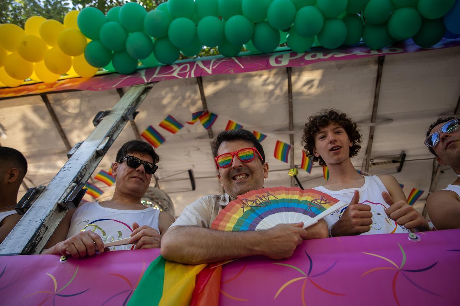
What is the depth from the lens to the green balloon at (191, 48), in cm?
338.5
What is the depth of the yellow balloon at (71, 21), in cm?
336.9
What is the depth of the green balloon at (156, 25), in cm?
307.0
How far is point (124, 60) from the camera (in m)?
3.482
